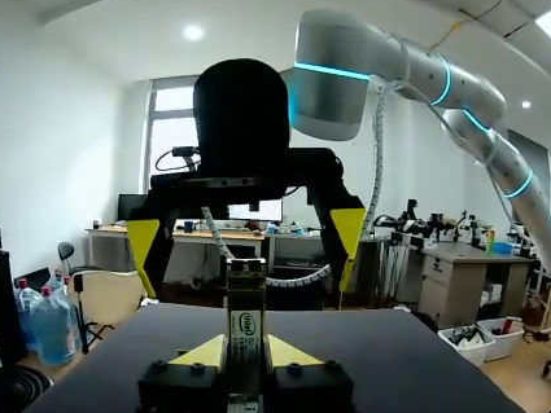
The camera sees the optical module at 244,324 at a depth of 0.11 meters.
Of the two, the point at 202,56 and the point at 397,143, the one nearest the camera is the point at 202,56.
Seen from the camera, of the point at 449,255 and the point at 289,317 the further one is the point at 449,255.
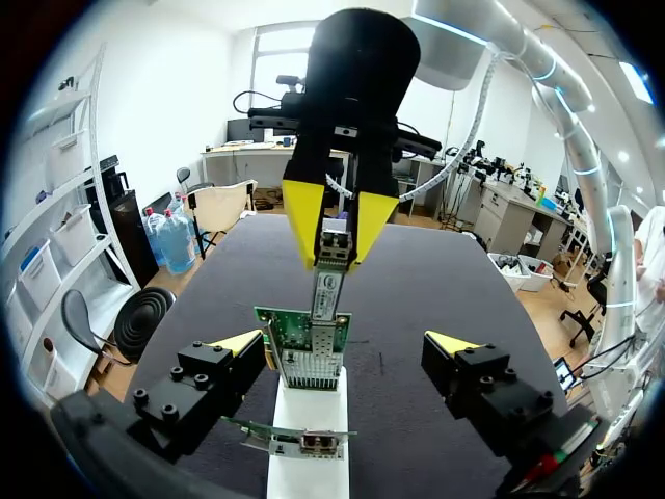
The camera sees the point at 229,130 at a depth of 2.41 meters.
Of the two, the card at 304,340 and the point at 173,230, the one nearest the camera is the card at 304,340.
Seen from the camera, of the point at 262,167 and the module at 329,266 the further one is the point at 262,167.
